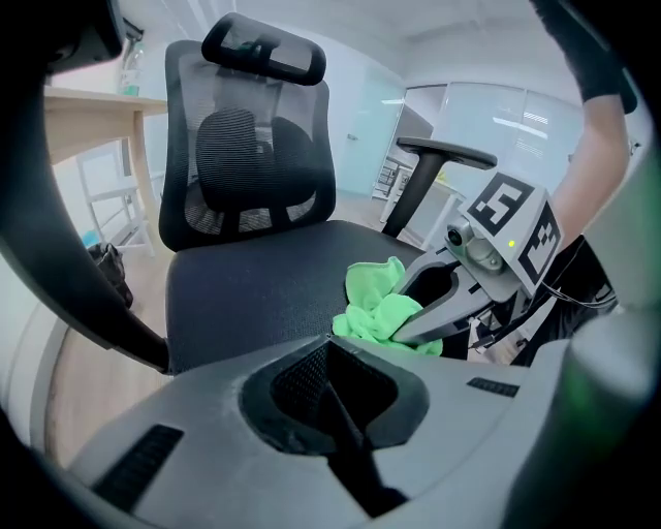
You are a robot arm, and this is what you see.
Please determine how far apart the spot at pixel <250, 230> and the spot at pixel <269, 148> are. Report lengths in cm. It comes to 21.2 cm.
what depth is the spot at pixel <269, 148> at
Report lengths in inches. The spot at pixel <269, 148> sits about 12.5 in away.
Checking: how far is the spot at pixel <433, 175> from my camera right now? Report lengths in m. Looks like 0.318 m.
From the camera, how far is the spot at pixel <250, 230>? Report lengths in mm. The spot at pixel <250, 230> sits about 367 mm away.
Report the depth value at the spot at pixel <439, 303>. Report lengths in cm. Its depth is about 12.8 cm.
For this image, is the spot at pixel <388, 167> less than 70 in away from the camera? no
